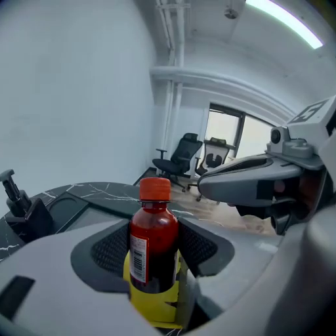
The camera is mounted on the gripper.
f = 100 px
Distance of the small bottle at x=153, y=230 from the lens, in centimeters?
7.1
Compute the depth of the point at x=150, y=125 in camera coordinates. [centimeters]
185.7
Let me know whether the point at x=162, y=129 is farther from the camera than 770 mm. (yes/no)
Yes.
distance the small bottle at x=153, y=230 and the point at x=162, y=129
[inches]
76.6
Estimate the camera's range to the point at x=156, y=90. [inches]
68.4
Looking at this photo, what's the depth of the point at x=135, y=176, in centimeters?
165.5
